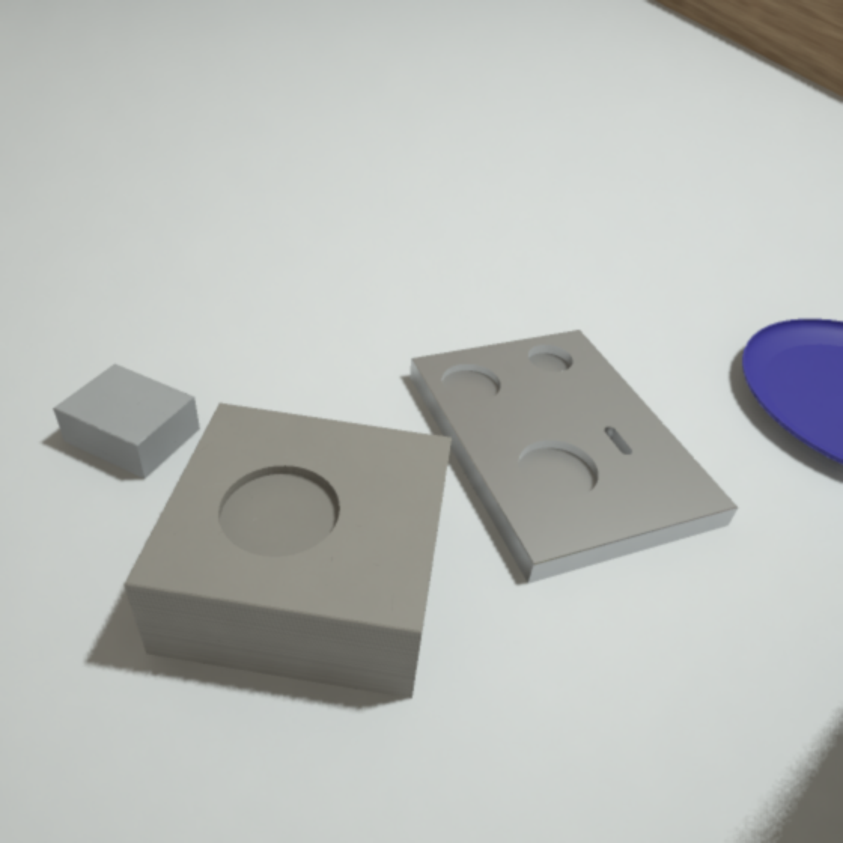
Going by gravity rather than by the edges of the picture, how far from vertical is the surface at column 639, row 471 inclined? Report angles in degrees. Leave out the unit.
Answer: 90
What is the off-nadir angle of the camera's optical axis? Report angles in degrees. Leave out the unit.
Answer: 48
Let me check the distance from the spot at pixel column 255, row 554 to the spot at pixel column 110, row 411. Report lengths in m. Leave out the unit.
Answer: 0.12
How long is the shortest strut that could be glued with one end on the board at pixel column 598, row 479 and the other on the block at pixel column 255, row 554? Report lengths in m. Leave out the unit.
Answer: 0.02
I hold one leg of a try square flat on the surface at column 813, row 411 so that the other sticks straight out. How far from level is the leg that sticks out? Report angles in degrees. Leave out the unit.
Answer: 90
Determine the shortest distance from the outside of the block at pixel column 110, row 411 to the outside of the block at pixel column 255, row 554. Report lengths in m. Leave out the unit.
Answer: 0.03
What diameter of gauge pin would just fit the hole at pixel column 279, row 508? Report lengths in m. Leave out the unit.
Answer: 0.04
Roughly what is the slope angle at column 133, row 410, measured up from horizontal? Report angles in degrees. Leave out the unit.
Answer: 0
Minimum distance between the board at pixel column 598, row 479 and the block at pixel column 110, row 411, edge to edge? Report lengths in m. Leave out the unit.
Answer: 0.11
